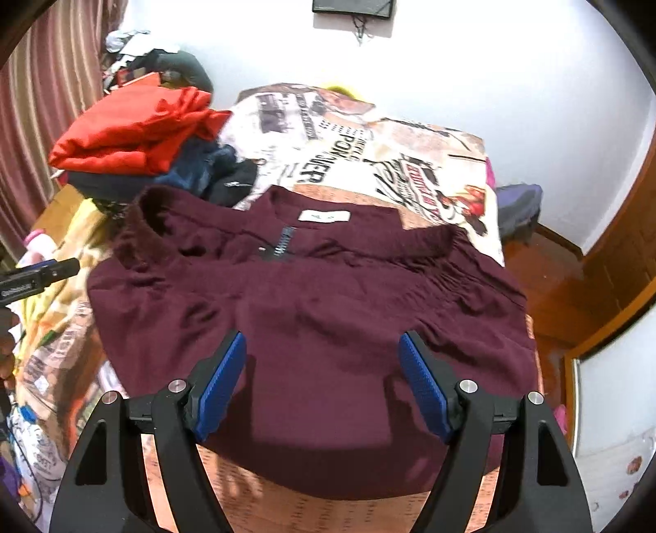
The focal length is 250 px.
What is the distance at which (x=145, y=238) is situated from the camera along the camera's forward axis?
0.23m

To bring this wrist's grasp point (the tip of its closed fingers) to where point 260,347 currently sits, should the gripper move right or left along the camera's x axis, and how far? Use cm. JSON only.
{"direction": "left", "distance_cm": 4.0}

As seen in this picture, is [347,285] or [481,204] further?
[481,204]

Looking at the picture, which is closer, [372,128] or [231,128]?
[231,128]

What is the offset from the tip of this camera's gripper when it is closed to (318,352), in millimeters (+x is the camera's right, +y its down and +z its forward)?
(-2, 15, 28)

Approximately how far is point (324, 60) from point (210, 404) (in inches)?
59.77

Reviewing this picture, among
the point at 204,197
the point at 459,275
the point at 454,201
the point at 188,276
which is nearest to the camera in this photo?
the point at 459,275

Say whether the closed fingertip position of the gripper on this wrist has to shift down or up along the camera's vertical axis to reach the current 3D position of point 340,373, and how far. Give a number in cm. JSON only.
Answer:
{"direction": "down", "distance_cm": 2.6}

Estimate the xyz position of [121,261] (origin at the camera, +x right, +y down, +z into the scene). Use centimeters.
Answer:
(-24.0, -1.3, 23.6)

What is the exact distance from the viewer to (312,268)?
247mm

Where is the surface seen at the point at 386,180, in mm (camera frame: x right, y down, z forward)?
(125, -172, 440)

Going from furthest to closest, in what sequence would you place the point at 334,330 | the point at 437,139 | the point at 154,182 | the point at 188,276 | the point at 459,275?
the point at 437,139
the point at 154,182
the point at 188,276
the point at 459,275
the point at 334,330

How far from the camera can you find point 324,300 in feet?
0.59

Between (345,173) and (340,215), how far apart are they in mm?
119

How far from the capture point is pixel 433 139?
1.847 feet

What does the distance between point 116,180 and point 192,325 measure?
257mm

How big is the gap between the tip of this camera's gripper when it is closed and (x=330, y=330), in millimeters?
33

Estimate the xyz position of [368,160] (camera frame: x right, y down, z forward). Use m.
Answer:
(0.111, -0.254, 0.531)

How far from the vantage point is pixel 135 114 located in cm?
20.3

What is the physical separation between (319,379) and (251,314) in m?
0.07

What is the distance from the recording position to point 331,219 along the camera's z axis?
0.30 metres

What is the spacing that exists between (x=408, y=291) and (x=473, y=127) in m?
1.39

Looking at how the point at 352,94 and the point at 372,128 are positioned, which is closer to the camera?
the point at 372,128

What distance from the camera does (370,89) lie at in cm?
109.2

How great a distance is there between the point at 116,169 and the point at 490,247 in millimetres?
678

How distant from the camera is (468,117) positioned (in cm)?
101.2

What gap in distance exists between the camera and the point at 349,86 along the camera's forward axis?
1109mm
